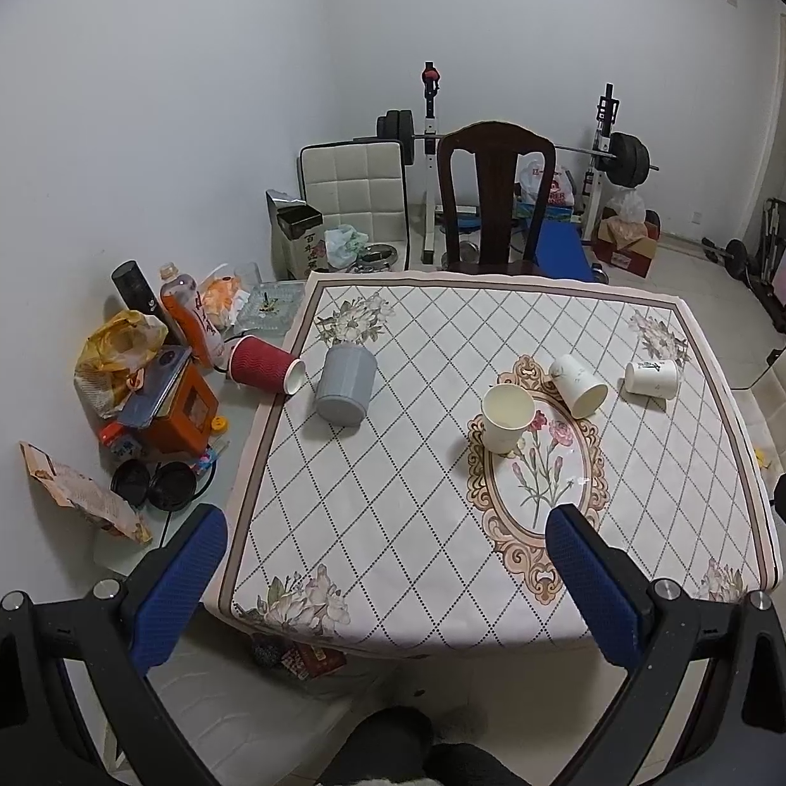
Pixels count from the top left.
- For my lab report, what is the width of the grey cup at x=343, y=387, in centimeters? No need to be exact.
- Best guess: 8 cm.
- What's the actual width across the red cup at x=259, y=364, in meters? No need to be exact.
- Around 0.07 m across.
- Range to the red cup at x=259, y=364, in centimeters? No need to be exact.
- Somewhere near 61 cm.
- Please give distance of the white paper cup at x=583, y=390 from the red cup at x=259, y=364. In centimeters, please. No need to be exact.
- Best guess: 51 cm.
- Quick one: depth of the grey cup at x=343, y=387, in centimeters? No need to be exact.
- Looks like 55 cm.
